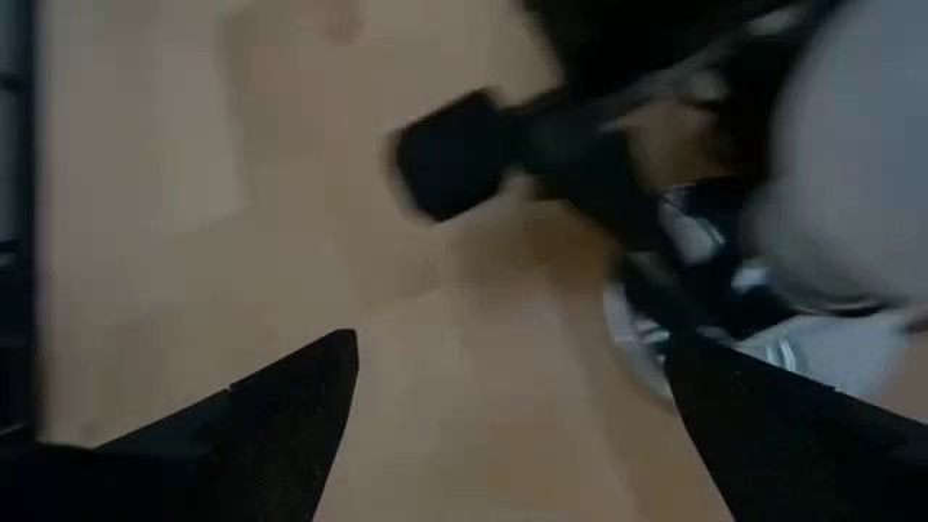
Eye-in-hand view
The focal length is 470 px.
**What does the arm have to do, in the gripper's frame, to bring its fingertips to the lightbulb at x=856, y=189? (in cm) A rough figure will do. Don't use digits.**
Four centimetres right, four centimetres up, three centimetres back

